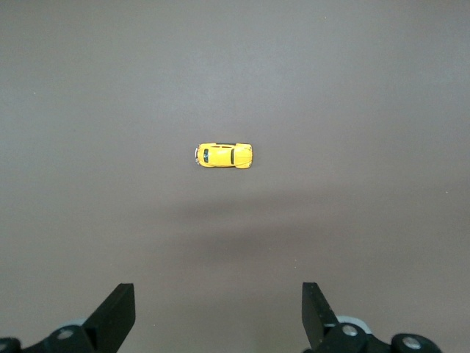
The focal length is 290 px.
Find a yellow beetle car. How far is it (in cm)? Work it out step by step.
Location: (213, 154)
Opposite edges: (195, 154), (252, 156)
Size in the image = √((252 − 195)² + (156 − 154)²) = 57 px
True size ≈ 10.9 cm
Distance = focal length × true size / size in the image = 290 × 10.9 / 57 = 55.5 cm
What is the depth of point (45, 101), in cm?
54.3
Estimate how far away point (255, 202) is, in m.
0.579
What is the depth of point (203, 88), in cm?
54.1
